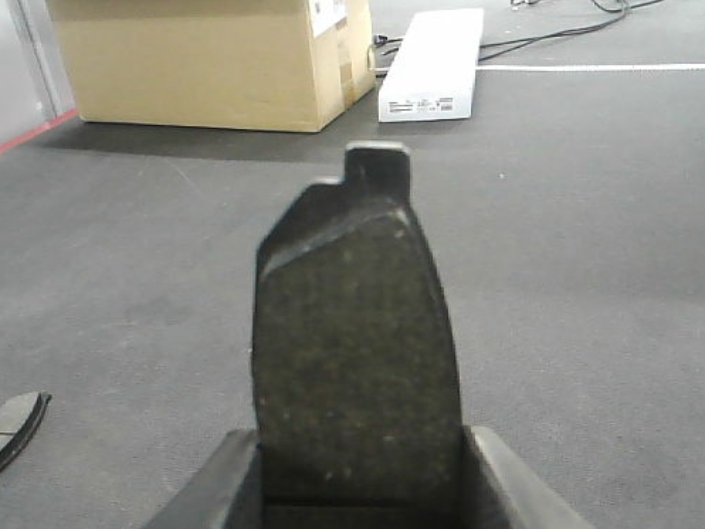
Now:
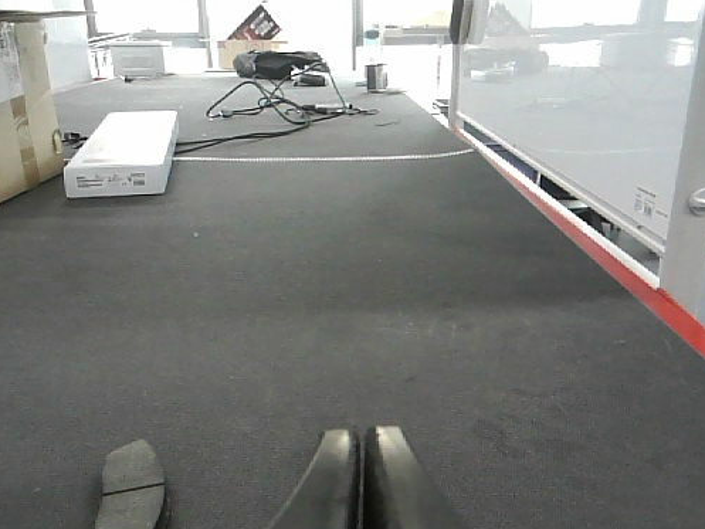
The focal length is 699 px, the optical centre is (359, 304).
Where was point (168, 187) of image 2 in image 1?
[473, 109]
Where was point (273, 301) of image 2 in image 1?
[583, 275]
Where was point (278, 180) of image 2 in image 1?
[590, 100]
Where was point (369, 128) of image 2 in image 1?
[700, 17]
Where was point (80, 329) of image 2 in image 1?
hidden
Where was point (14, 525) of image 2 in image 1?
hidden
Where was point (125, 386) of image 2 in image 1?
hidden
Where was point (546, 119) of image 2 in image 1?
out of view
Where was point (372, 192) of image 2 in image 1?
[702, 120]
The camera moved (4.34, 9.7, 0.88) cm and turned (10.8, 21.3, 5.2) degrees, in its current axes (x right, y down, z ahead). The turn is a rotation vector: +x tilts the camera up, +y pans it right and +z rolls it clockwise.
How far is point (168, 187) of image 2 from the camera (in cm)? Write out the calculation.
In image 1: (473, 109)
Lens distortion: small
Corrected for the turn = (473, 109) rotated by (-10.8, -21.3, -5.2) degrees = (198, 248)
Shift in y = 248 − 187 = 61 px
Pixels from centre = 248 − 304 = -56 px
Depth = (focal length × move down − pixels from centre × move ahead) ÷ shift = (699 × 9.7 − (-56) × 0.88) ÷ 61 = (6780.3 − (-49.28)) ÷ 61 = 6829.58 ÷ 61 = 112.0 cm
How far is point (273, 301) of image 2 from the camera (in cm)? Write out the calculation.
In image 1: (583, 275)
Lens distortion: small
Corrected for the turn = (583, 275) rotated by (-10.8, -21.3, -5.2) degrees = (319, 399)
Shift in y = 399 − 301 = 98 px
Pixels from centre = 399 − 304 = 95 px
Depth = (focal length × move down − pixels from centre × move ahead) ÷ shift = (699 × 9.7 − 95 × 0.88) ÷ 98 = (6780.3 − 83.6) ÷ 98 = 6696.7 ÷ 98 = 68.3 cm
